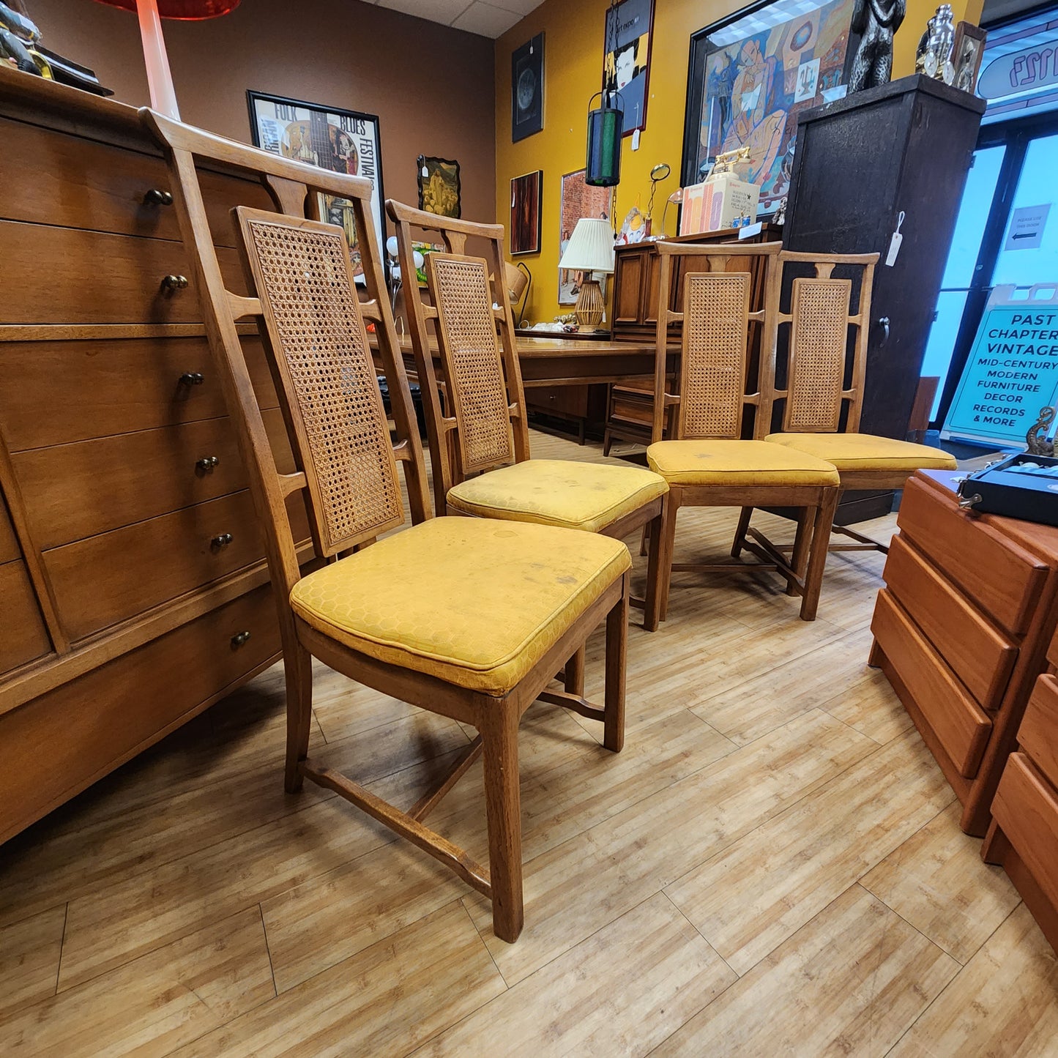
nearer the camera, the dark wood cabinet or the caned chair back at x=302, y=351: caned chair back
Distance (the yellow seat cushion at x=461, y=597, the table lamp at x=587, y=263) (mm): 2932
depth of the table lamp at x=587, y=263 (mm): 3389
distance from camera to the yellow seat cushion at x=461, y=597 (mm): 861
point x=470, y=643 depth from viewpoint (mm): 778
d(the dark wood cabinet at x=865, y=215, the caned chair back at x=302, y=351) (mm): 1951
